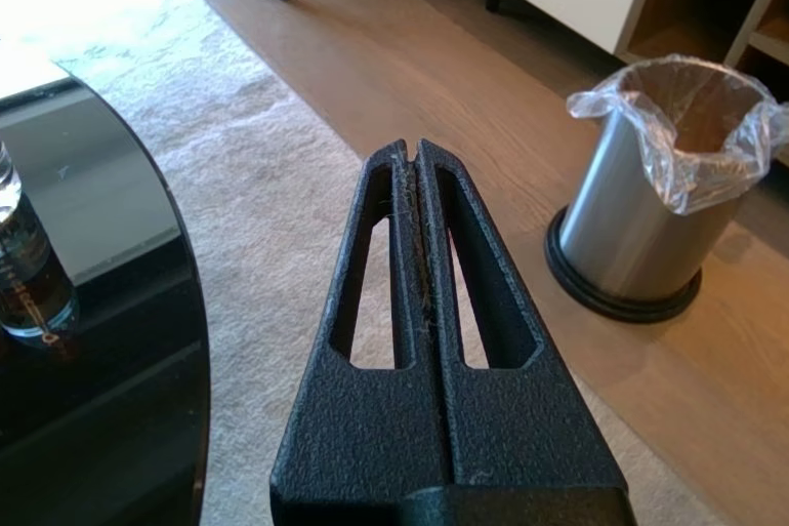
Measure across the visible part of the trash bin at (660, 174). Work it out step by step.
Physical size ≈ 36.6 cm
Opposite edges: (604, 313), (707, 62)
Size in pixels = √((707 − 604)² + (313 − 62)²) = 271 px
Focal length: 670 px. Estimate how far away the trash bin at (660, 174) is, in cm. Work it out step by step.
Depth = focal length × physical size / size in pixels = 670 × 36.6 / 271 = 90.5 cm
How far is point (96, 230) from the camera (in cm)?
46.3
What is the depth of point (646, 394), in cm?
88.5
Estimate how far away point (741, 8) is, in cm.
124.0
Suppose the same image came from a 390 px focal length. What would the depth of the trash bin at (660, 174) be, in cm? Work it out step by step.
Depth = focal length × physical size / size in pixels = 390 × 36.6 / 271 = 52.7 cm
